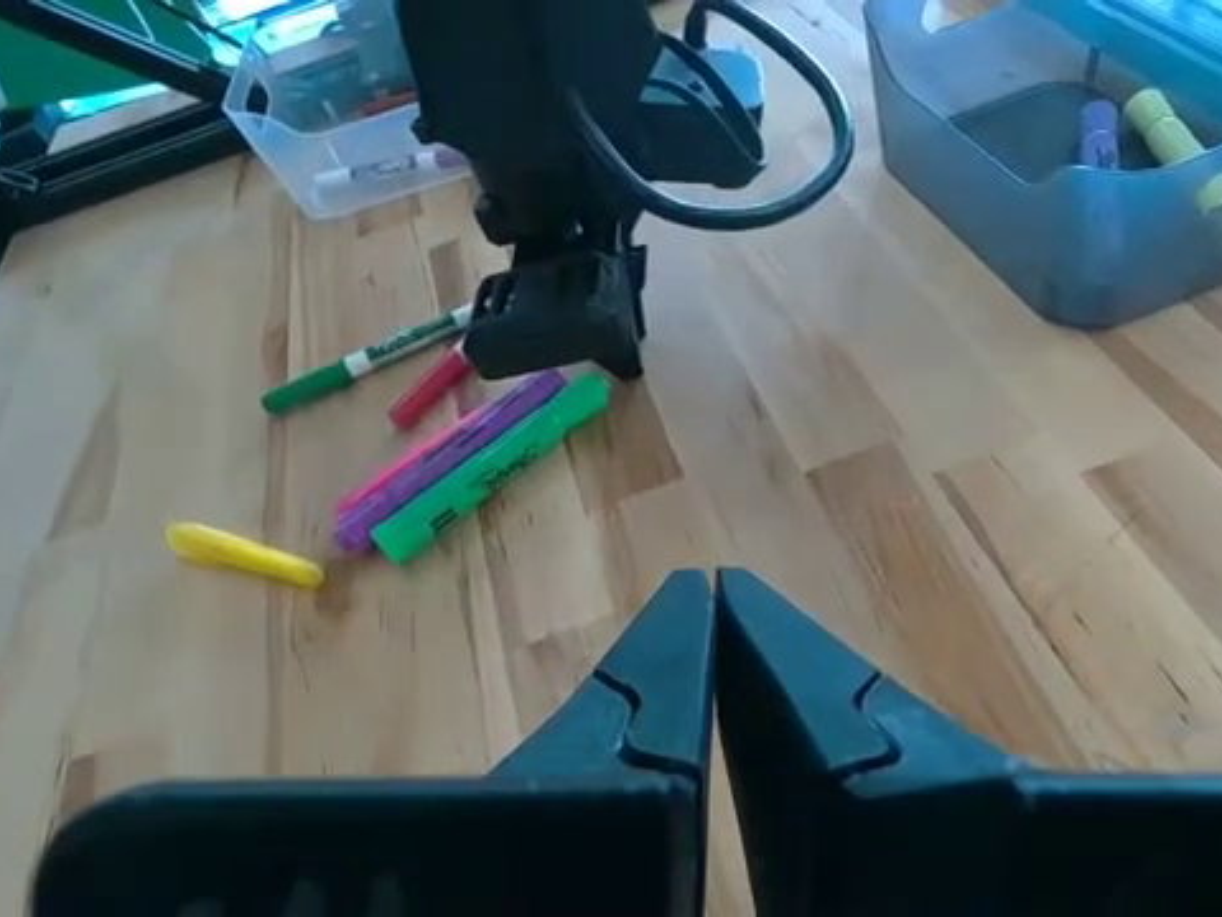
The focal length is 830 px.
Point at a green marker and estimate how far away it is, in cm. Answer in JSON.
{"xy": [456, 495], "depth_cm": 34.6}
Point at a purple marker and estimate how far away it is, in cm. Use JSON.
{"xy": [388, 500], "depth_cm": 35.1}
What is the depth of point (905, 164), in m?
0.420
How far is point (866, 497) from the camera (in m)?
0.317
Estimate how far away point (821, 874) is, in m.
0.063
